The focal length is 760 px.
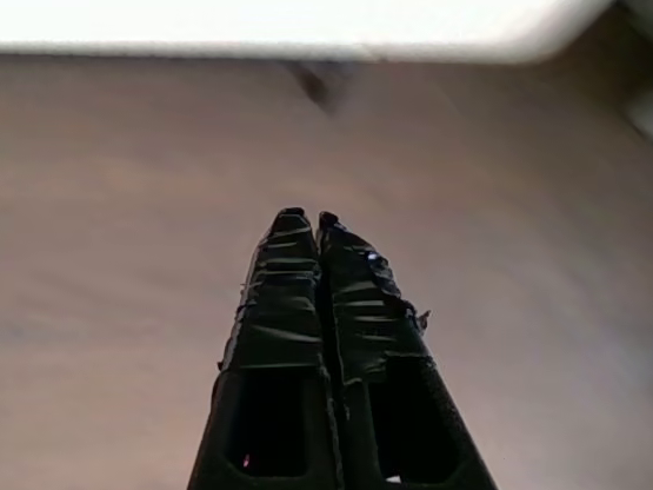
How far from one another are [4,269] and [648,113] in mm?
669

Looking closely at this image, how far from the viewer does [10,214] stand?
2.179 ft

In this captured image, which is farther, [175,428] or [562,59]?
[562,59]

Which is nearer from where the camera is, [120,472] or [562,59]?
[120,472]

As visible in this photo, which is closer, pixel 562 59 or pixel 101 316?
pixel 101 316

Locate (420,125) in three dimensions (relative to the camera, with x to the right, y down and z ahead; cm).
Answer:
(9.2, -12.0, 78.8)

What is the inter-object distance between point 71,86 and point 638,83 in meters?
0.596

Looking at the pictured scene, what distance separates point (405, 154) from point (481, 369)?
223 mm

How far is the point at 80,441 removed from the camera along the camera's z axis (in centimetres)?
63.3

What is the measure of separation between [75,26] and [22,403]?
318 mm

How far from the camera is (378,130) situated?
776mm

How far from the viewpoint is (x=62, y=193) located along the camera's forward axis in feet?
2.236

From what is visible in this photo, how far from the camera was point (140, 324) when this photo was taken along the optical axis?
671 mm

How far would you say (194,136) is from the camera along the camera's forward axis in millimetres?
728

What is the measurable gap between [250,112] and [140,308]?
8.70 inches

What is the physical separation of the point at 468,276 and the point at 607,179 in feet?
0.622

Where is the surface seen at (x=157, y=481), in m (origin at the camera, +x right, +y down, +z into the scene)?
(-0.148, 0.206, 0.640)

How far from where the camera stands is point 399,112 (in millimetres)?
786

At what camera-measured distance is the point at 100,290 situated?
66.9 cm

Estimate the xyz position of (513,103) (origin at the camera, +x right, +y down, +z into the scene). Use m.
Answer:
(0.191, -0.146, 0.819)

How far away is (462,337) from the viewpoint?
2.442 ft
